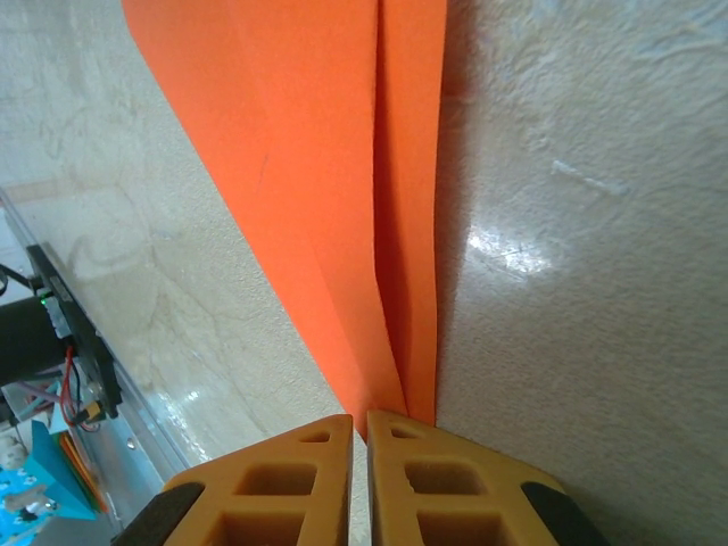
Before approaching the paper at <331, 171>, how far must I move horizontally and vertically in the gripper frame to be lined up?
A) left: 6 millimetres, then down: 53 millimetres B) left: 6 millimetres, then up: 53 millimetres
B
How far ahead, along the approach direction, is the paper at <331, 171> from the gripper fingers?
6 millimetres
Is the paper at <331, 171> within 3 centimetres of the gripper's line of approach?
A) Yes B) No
B
